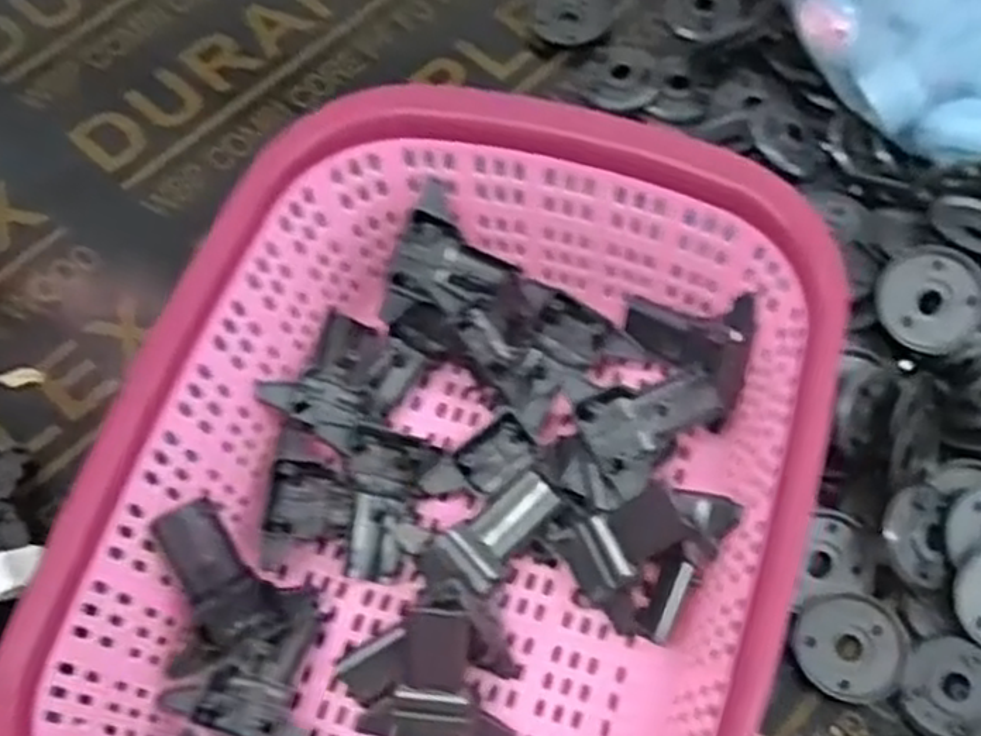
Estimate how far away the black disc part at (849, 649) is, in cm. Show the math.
Edge pixels: (789, 649), (909, 649)
True span ≈ 4.7 cm
Apparent span = 909 - 789 = 120 px
Focal length ≈ 980 px
Distance from the camera = focal length · true span / apparent span = 980 · 4.7 / 120 = 38.4 cm
